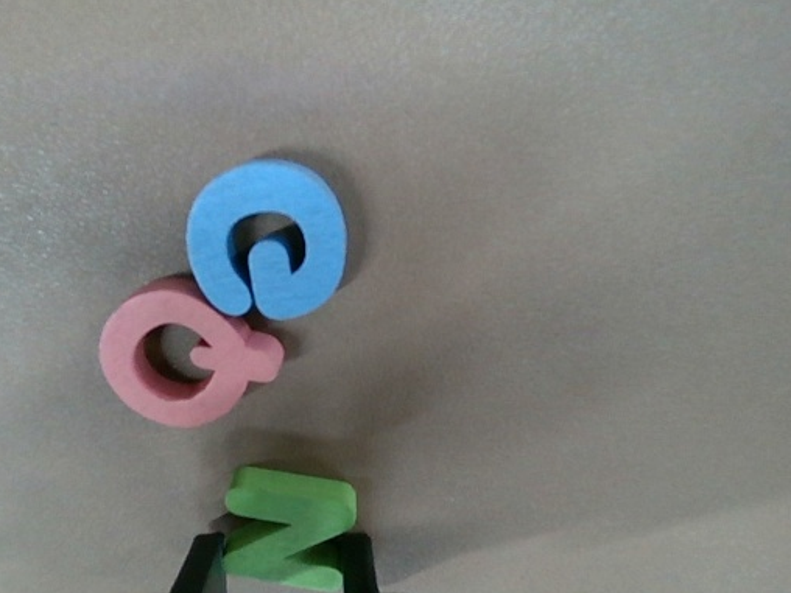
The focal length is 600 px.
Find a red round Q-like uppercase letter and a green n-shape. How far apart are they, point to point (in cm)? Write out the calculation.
Red round Q-like uppercase letter: at (240, 354), depth ≈ 12.8 cm
Green n-shape: at (298, 512), depth ≈ 14.6 cm
Difference in the image plane ≈ 4.0 cm
Depth difference = 14.6 − 12.8 = 1.8 cm
Straight-line distance = √(difference in the image plane² + depth difference²) = √(4.0² + 1.8²) = 4.4 cm
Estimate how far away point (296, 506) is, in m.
0.145
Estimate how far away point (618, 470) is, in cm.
14.1
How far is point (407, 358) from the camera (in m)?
0.134
